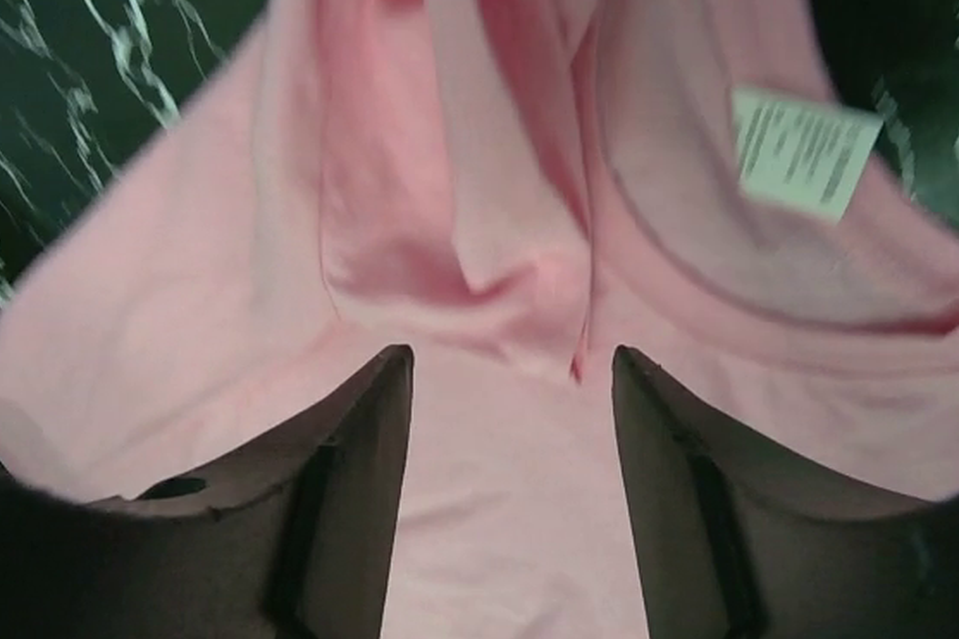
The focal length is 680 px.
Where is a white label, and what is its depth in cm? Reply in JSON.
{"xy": [803, 150], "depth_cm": 19.3}
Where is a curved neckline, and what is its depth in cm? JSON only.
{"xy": [787, 314], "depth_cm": 21.9}
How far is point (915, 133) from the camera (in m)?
0.19
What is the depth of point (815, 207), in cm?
19.9
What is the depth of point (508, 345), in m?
0.27
